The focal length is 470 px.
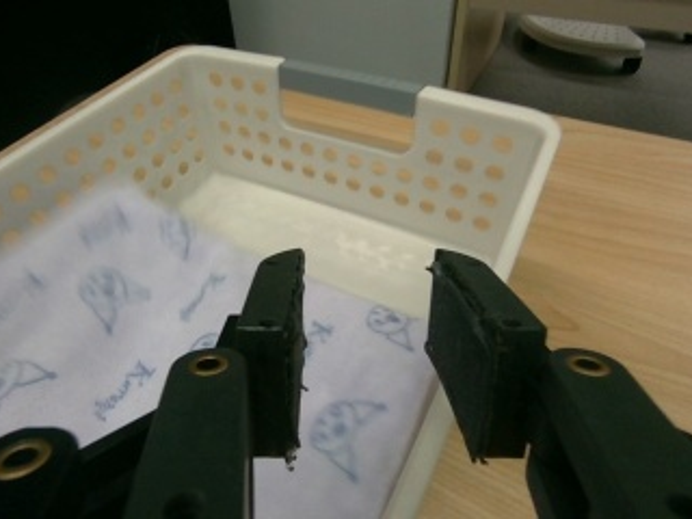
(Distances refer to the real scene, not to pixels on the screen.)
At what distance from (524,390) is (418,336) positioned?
0.372ft

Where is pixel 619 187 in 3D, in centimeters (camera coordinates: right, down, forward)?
(16.9, -4.5, 29.5)

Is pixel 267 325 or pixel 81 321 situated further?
pixel 81 321

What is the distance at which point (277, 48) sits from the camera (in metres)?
1.431

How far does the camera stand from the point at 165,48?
3.666 feet

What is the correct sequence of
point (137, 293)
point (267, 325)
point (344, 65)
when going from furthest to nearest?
point (344, 65) → point (137, 293) → point (267, 325)

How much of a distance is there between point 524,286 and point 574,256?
0.123ft

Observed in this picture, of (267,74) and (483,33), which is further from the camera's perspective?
(483,33)

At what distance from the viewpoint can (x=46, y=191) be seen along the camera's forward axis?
0.215 metres

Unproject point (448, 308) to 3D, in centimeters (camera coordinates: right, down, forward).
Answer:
(2.0, 1.0, 9.4)

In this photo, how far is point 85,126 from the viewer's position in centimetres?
22.3

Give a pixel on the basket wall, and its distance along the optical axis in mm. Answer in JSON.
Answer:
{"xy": [476, 141], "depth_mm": 217}

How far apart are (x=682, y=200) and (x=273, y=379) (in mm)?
303

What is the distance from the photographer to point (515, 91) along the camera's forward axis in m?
1.502

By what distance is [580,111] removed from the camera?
1.414 m

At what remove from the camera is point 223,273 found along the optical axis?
8.54 inches

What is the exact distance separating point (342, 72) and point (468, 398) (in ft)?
0.652

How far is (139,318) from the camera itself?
20.2cm
